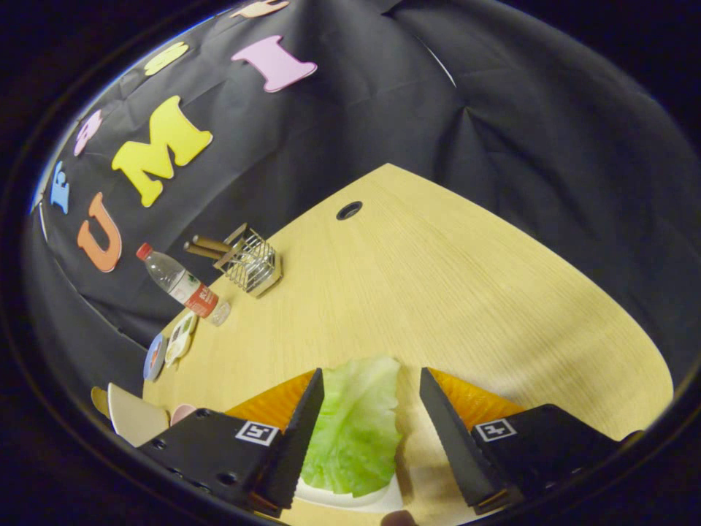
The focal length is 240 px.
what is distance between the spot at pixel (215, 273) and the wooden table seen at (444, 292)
81.8cm
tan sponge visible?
no
